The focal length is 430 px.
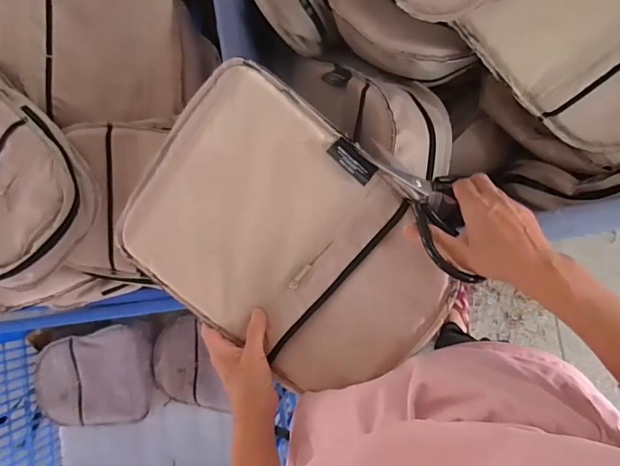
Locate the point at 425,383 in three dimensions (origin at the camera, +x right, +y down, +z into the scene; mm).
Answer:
(104, 136, 385)

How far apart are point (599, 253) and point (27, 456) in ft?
5.641

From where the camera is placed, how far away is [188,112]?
1.644 feet

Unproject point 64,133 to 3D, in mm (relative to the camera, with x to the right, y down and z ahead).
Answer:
(-407, -165, 709)

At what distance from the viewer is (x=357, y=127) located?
2.147 feet

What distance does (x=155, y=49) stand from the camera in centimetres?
74.8

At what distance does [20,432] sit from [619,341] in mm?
1463

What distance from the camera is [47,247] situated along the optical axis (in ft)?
2.121

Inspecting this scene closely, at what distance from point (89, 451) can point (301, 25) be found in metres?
1.365

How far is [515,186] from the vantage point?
0.680 meters

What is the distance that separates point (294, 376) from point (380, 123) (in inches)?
13.82

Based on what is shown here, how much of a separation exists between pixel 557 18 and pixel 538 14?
0.079 ft

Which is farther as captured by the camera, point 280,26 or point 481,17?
point 280,26

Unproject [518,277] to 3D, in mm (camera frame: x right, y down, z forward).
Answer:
(192, 40, 392)

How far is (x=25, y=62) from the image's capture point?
0.725m

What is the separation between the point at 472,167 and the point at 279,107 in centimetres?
43.8

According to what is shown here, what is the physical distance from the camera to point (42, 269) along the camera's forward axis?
2.233 ft

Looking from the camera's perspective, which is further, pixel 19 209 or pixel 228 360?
pixel 19 209

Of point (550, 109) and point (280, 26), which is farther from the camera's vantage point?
point (280, 26)

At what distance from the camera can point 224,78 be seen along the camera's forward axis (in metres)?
0.488

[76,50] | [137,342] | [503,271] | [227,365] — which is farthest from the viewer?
[137,342]

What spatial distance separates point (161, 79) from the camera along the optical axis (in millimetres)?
764

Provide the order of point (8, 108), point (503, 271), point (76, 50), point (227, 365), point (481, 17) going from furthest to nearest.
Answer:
1. point (76, 50)
2. point (8, 108)
3. point (481, 17)
4. point (227, 365)
5. point (503, 271)
